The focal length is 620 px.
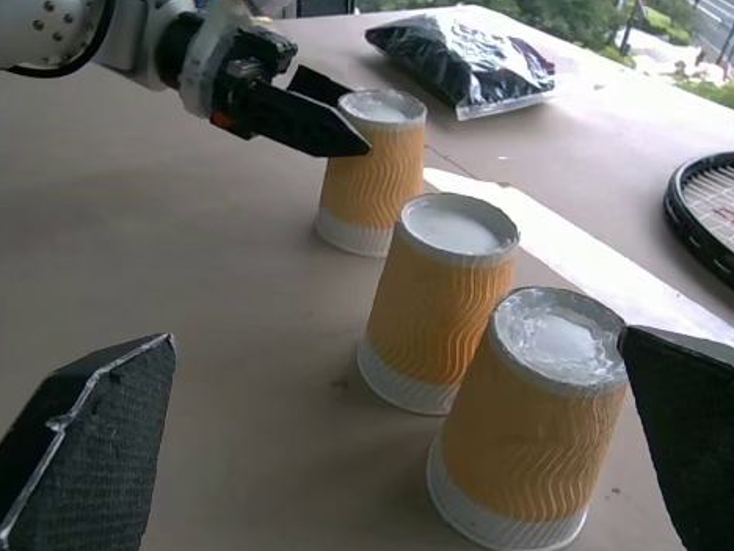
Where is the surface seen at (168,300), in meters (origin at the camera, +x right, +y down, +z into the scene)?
(-0.108, 0.014, 0.330)

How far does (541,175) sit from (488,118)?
109 mm

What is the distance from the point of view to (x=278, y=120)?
13.05 inches

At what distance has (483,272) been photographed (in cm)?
25.0

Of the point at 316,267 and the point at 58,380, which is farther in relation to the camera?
the point at 316,267

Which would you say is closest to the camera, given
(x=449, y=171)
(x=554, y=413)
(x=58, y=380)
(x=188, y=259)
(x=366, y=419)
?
(x=58, y=380)

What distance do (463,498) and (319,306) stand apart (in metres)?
0.138

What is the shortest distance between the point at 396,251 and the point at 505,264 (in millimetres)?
45

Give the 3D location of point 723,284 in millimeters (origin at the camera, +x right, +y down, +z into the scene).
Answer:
(219, 6, 386)

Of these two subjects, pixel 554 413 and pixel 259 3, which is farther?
pixel 259 3

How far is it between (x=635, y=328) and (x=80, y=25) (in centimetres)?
34.3

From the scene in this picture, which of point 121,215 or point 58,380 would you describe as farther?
point 121,215

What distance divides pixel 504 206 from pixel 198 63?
0.226 meters

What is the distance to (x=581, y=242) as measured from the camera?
1.348 feet

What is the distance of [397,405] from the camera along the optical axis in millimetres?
288

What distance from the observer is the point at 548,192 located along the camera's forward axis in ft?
1.529

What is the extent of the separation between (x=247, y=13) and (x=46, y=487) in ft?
1.050

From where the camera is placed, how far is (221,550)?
0.229 meters

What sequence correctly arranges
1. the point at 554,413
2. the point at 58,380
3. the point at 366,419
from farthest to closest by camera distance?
the point at 366,419 → the point at 554,413 → the point at 58,380

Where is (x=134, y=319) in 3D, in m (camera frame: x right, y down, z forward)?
(-0.122, 0.023, 0.316)

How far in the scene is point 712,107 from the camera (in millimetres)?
650

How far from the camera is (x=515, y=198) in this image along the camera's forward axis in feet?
1.487

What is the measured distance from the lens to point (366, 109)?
343 millimetres
